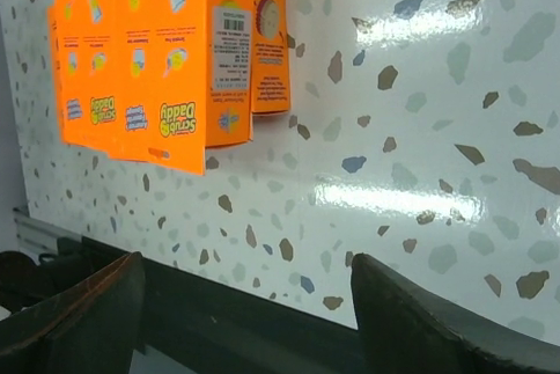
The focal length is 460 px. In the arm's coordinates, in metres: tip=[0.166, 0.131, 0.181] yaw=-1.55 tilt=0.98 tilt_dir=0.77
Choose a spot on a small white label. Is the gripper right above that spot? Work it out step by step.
Small white label: pixel (233, 23)
Where the gripper would land: (456, 191)
Offset right in the picture ≈ -0.116 m
Offset up in the picture ≈ 0.098 m
Picture right, in the arm's axes = (cos(yaw), sin(yaw)) = (cos(-1.55), sin(-1.55)) = (0.021, -1.000)
Picture up, in the arm's axes = (-sin(yaw), cos(yaw)) = (1.000, 0.021)
Move = offset right × picture right + offset up × picture up = -0.116 × (0.021, -1.000) + 0.098 × (1.000, 0.021) = (0.096, 0.118) m
Target = tip + move = (0.166, 0.131) + (0.096, 0.118) = (0.262, 0.249) m
Distance to move = √(0.096² + 0.118²) = 0.152 m
Lined up (within 0.02 m)? 0.152 ≥ 0.02, so no
